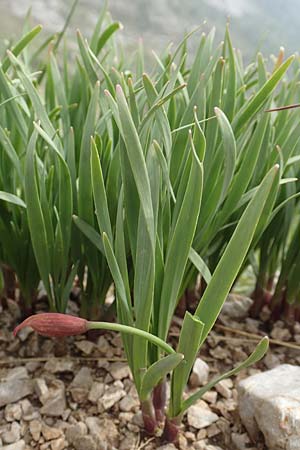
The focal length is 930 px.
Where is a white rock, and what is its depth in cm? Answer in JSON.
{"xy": [200, 416], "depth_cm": 50.5}
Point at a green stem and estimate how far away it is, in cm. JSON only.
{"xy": [131, 331], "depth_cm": 41.1}
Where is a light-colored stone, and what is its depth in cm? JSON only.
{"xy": [55, 403], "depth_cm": 50.5}
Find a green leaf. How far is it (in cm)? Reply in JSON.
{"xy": [234, 256], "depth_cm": 41.3}
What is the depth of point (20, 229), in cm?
54.8
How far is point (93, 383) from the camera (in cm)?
52.3
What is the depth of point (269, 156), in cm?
53.3
